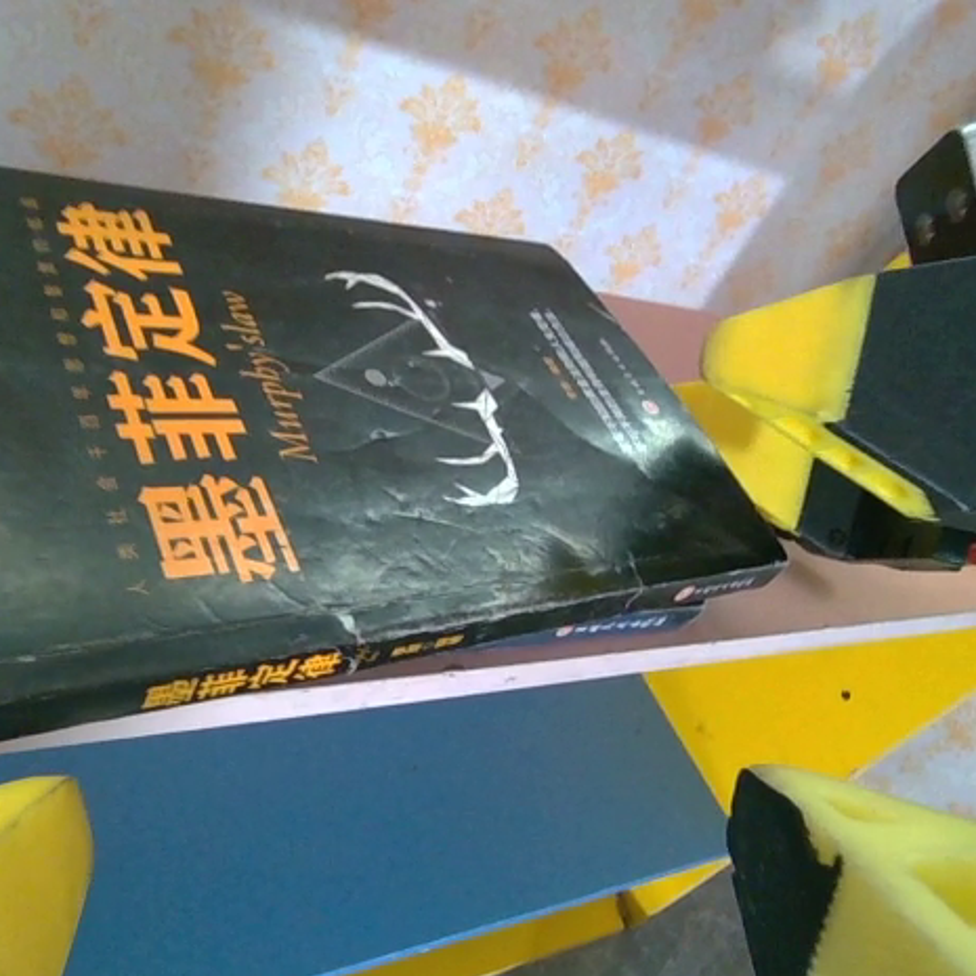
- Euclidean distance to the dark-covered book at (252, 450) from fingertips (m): 0.097
